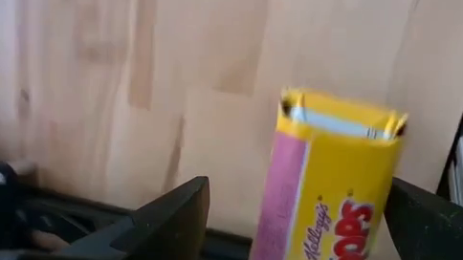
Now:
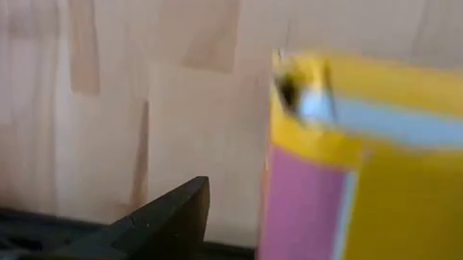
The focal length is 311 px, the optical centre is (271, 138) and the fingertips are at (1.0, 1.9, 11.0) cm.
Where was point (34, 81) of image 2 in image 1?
[100, 95]
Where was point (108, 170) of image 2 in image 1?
[147, 167]
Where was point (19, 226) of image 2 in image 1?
[75, 207]
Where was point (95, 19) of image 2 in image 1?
[152, 53]
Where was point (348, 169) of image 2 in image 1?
[307, 141]
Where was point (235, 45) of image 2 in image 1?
[255, 78]
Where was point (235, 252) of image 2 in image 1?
[242, 241]
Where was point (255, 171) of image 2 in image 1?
[260, 173]
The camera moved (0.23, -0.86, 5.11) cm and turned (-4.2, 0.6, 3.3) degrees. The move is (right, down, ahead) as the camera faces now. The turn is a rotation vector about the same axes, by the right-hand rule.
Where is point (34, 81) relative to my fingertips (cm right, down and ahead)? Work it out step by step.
In image 1: (100, 95)
Lens distortion: small
With the camera's turn undone = (100, 95) rotated by (4.2, -0.6, -3.3) degrees = (91, 81)
Parallax in x = 91 - 34 = 57 px
Pixels from centre = 91 - 271 = -180 px
Depth = (focal length * move right - pixels from centre * move ahead) / parallax = (311 * 0.23 - (-180) * 5.11) / 57 = (71.53 - (-919.8)) / 57 = 991.33 / 57 = 17.4 cm
Right of the camera = (x - centre x) * depth / focal length = (34 - 271) * 17.4 / 311 = -13.3 cm
Down from the camera = (y - centre y) * depth / focal length = (81 - 138) * 17.4 / 311 = -3.2 cm
From the fingertips = (right, down, depth) - fingertips = (-13.3, -3.2, 17.4) - (1.0, 1.9, 11.0) = (-14.3, -5.1, 6.4) cm
Between the fingers? no
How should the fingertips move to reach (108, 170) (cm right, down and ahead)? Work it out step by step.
In image 1: (147, 167)
Lens distortion: small
With the camera's turn undone = (147, 167) rotated by (4.2, -0.6, -3.3) degrees = (145, 151)
Parallax in x = 145 - 108 = 37 px
Pixels from centre = 145 - 271 = -126 px
Depth = (focal length * move right - pixels from centre * move ahead) / parallax = (311 * 0.23 - (-126) * 5.11) / 37 = (71.53 - (-643.86)) / 37 = 715.39 / 37 = 19.3 cm
Right of the camera = (x - centre x) * depth / focal length = (108 - 271) * 19.3 / 311 = -10.1 cm
Down from the camera = (y - centre y) * depth / focal length = (170 - 138) * 19.3 / 311 = 2.0 cm
From the fingertips = (right, down, depth) - fingertips = (-10.1, 2.0, 19.3) - (1.0, 1.9, 11.0) = (-11.1, 0.1, 8.3) cm
Between the fingers? no
